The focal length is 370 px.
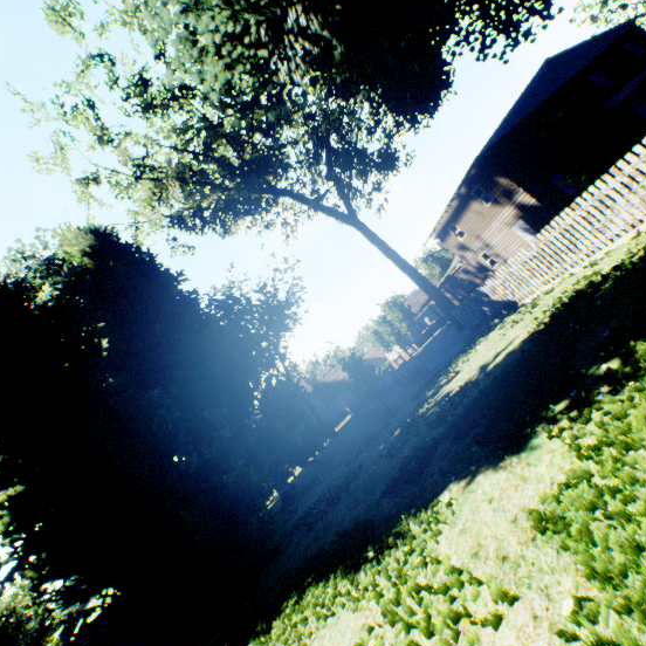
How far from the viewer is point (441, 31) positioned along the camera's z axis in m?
19.1

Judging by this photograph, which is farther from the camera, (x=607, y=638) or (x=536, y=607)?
(x=536, y=607)

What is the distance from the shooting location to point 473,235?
97.9 feet

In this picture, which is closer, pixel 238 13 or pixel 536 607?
pixel 536 607

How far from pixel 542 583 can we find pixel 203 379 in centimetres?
2560

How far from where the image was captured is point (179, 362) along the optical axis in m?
25.6

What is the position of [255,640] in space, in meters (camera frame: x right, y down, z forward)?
(-1.04, 4.94, 6.12)

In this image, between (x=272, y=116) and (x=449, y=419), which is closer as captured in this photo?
(x=449, y=419)

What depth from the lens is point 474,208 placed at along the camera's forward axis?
2771cm

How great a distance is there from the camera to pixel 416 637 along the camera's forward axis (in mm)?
3088

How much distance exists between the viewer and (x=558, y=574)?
242cm

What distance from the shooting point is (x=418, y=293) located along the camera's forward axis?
7513 cm

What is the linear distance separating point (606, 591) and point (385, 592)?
2.62 m

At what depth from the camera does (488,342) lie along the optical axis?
11.2 metres

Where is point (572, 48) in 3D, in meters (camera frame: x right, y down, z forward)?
(18.77, -20.64, 26.67)

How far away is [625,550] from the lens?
205 centimetres

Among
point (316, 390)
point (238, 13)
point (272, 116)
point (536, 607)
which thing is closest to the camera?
point (536, 607)

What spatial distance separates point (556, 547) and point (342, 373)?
66309 millimetres

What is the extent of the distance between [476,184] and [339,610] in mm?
27299

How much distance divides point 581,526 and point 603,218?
7.82m

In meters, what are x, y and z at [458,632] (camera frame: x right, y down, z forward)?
(0.95, 2.17, 2.72)

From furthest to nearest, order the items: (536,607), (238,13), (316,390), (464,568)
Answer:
1. (316,390)
2. (238,13)
3. (464,568)
4. (536,607)

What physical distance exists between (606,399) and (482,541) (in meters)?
1.72
